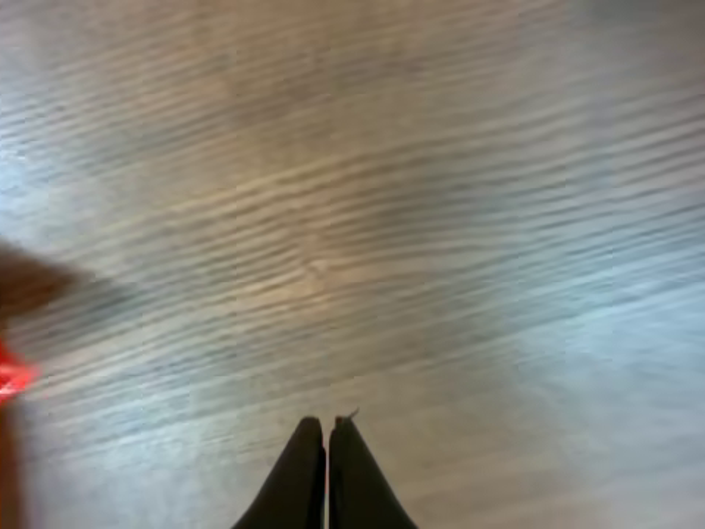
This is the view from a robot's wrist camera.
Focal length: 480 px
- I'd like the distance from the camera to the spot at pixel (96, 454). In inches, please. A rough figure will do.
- around 5 inches
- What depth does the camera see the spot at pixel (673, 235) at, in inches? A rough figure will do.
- around 5 inches
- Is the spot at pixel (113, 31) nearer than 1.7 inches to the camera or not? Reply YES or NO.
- NO
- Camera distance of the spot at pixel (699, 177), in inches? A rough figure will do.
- around 5 inches
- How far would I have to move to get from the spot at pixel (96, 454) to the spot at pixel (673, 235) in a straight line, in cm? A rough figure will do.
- around 17 centimetres
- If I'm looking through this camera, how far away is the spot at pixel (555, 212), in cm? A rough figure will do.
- around 12 centimetres
